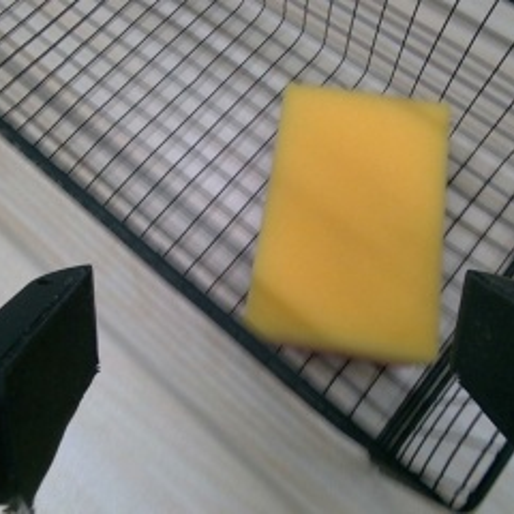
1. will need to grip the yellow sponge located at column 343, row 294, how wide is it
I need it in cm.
Around 6.7 centimetres
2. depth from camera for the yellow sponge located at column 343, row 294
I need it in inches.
Around 6.7 inches
